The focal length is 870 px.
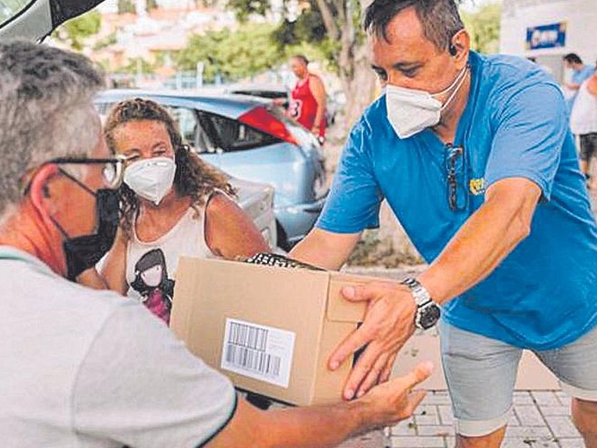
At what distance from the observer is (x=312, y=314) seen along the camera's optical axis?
5.80 feet

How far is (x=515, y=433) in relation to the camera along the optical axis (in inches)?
168

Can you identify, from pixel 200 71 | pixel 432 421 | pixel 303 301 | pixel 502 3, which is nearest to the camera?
pixel 303 301

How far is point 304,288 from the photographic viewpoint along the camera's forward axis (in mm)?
1790

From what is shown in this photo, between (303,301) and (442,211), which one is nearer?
(303,301)

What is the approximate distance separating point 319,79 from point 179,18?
64.6 m

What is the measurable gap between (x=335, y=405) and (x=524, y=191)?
2.70 ft

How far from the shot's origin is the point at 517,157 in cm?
226

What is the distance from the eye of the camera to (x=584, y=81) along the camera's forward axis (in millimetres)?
11961

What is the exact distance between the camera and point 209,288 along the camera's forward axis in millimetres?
1978

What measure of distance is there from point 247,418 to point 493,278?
1386 millimetres

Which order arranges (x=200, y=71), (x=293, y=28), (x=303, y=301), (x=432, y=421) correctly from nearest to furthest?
(x=303, y=301), (x=432, y=421), (x=293, y=28), (x=200, y=71)

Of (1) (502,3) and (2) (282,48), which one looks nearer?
(2) (282,48)

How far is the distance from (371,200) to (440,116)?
397 millimetres

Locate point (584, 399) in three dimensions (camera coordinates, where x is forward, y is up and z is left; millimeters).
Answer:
(2930, -591, -965)

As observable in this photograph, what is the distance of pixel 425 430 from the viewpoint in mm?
4362

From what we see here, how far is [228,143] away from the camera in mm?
7274

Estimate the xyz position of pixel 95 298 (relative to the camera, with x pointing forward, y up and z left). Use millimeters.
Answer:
(1415, -121, 332)

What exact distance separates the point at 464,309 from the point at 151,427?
5.38 ft

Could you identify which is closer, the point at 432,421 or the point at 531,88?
the point at 531,88

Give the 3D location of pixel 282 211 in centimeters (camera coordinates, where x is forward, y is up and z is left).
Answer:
(719, 10, 14)

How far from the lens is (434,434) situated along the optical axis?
14.1 ft

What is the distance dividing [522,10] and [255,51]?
24.8 metres
